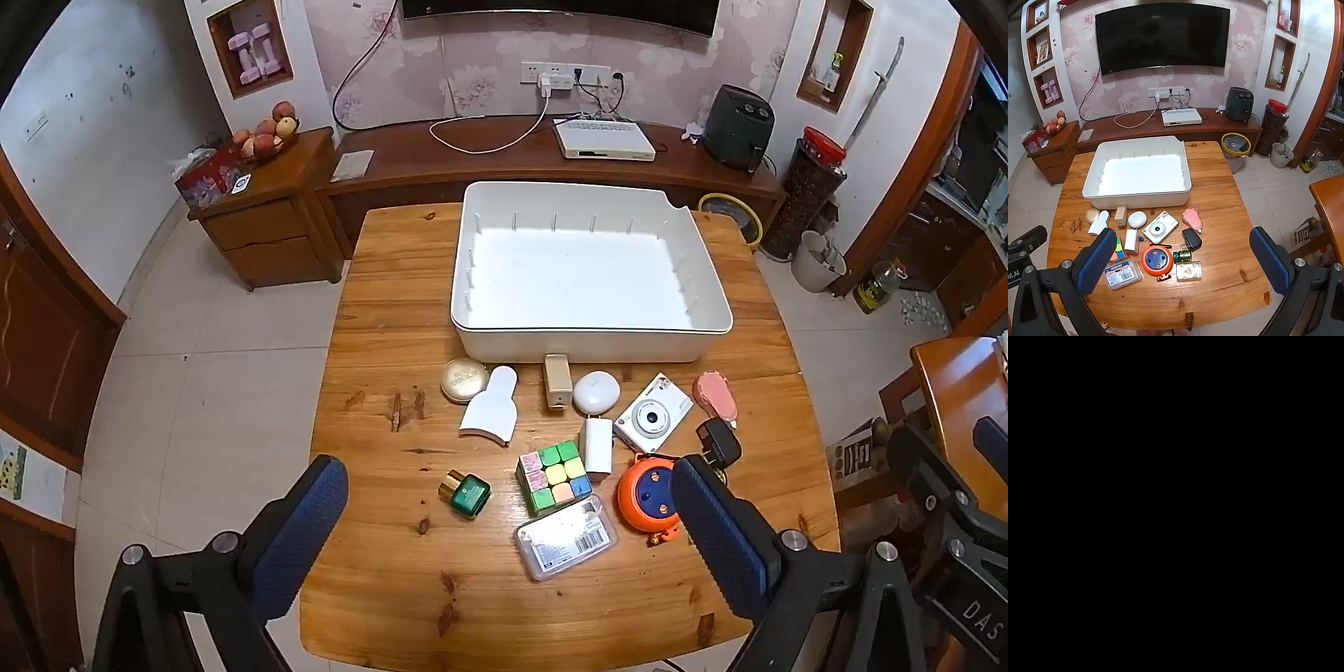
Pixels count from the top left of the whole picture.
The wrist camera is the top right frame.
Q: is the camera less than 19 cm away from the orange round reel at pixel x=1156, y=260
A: no
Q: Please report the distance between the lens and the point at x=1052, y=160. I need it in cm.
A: 109.9
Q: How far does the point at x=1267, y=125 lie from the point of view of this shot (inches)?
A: 51.2
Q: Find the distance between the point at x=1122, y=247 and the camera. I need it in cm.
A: 33.0
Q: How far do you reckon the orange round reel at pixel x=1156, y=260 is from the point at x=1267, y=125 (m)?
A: 1.474
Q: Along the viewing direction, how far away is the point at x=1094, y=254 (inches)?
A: 2.9
